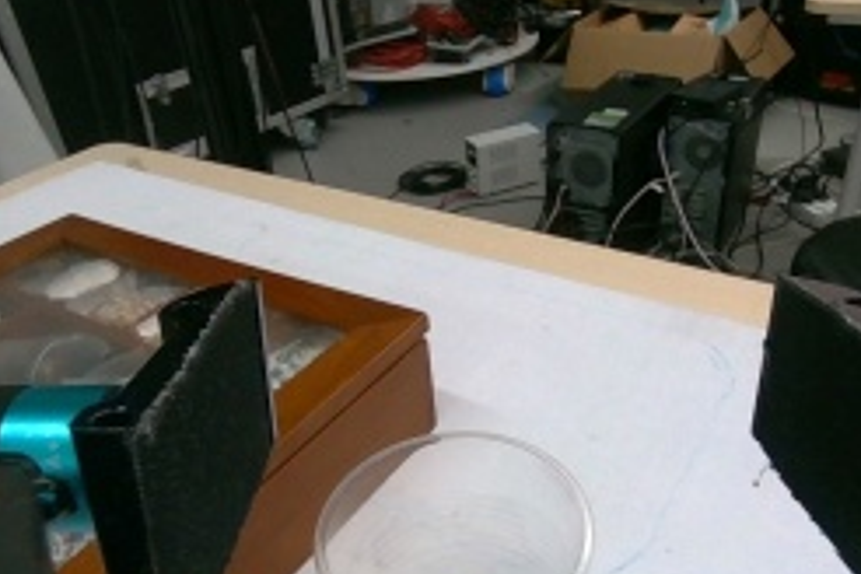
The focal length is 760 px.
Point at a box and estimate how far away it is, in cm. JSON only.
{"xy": [642, 36], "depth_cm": 237.4}
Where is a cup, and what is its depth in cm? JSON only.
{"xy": [456, 526], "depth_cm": 22.9}
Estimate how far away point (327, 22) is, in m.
2.73
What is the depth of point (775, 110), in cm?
257.0
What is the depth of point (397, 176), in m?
2.37
